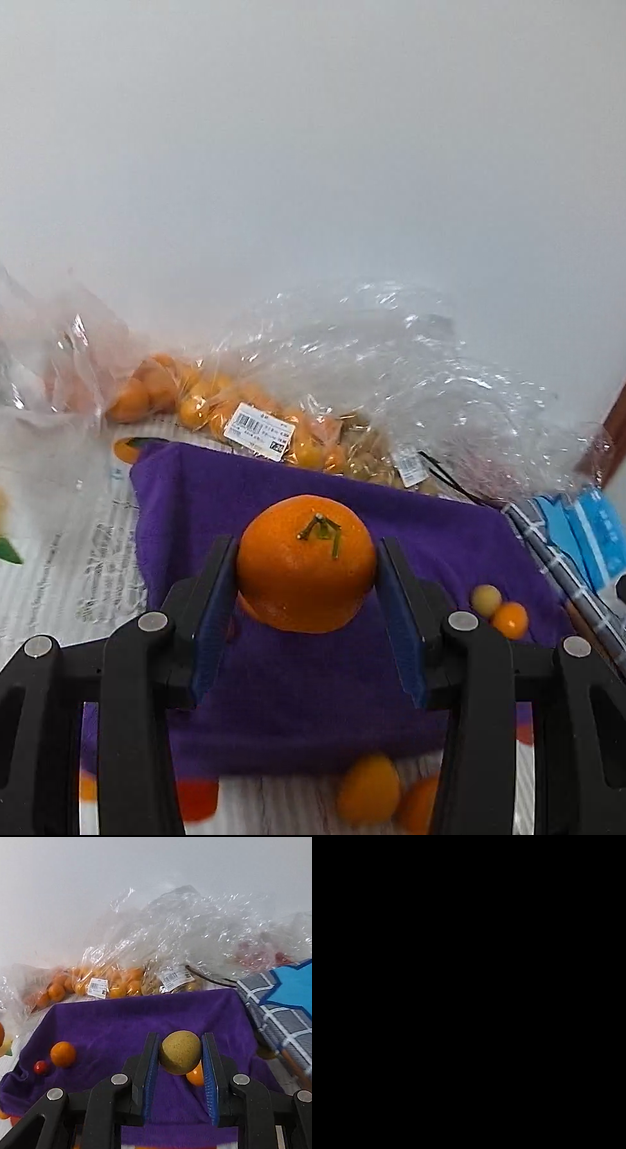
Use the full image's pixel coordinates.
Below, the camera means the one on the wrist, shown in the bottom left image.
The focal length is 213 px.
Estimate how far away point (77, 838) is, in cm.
34.0
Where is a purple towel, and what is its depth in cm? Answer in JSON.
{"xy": [114, 1026], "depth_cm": 33.0}
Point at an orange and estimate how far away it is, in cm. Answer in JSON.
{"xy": [62, 1054], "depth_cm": 25.6}
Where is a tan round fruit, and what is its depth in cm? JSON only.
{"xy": [180, 1051], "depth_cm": 10.7}
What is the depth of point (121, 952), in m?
0.429
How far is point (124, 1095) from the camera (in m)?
0.072
